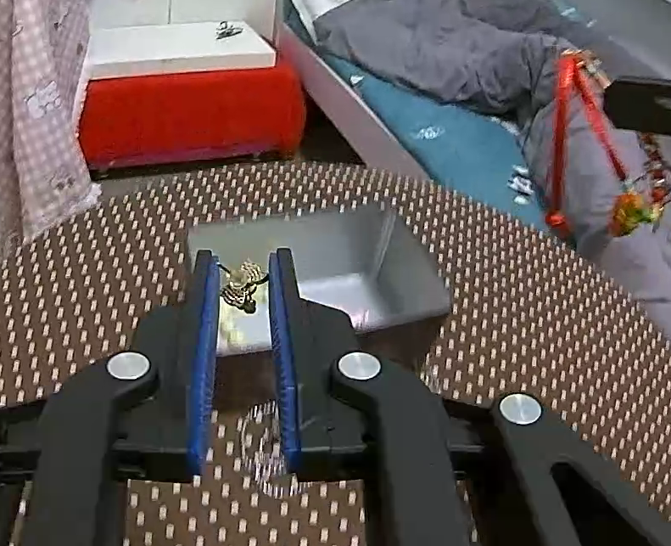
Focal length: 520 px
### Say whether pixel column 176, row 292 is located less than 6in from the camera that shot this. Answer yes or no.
no

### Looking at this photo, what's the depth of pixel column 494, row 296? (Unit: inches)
15.9in

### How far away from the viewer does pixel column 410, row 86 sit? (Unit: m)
1.287m

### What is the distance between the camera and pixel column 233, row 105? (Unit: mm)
1451mm

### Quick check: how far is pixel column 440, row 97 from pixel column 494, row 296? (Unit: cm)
98.6cm

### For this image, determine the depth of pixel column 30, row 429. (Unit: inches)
2.6in

